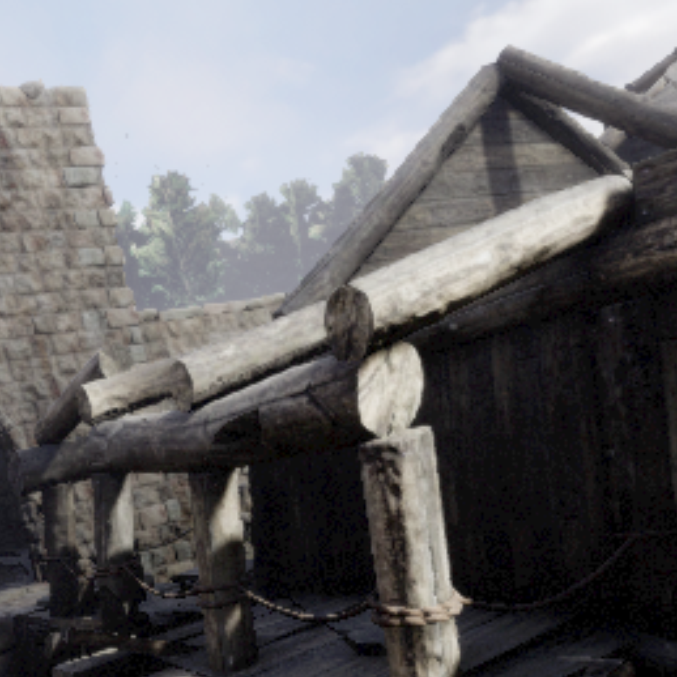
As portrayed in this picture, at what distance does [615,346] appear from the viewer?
6281mm

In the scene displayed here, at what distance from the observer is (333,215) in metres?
74.2

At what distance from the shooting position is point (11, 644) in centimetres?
1167

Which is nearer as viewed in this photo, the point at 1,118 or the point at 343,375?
the point at 343,375

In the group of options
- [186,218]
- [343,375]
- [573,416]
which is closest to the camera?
[343,375]

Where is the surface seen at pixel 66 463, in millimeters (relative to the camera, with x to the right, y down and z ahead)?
(-3501, 1596, 10283)

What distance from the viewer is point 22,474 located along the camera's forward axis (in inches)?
390

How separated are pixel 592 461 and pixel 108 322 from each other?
39.7 ft

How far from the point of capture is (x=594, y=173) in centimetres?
1436

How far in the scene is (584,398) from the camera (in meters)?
6.62

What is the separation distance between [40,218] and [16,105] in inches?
89.8

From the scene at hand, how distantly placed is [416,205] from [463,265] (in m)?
6.86

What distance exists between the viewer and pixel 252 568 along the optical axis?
10.9 m

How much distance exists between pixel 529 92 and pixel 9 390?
32.0 ft

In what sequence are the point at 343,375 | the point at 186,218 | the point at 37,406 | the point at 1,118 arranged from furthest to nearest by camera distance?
the point at 186,218
the point at 1,118
the point at 37,406
the point at 343,375

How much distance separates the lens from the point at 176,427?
6849mm

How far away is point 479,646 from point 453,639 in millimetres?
1325

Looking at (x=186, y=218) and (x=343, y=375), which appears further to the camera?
(x=186, y=218)

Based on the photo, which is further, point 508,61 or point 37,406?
point 37,406

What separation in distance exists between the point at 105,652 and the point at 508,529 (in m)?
3.92

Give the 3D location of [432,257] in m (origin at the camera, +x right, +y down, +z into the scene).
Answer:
(0.49, -0.43, 5.30)

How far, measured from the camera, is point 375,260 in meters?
11.5

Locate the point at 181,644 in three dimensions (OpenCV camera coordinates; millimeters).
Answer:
(-1417, 2809, 7276)
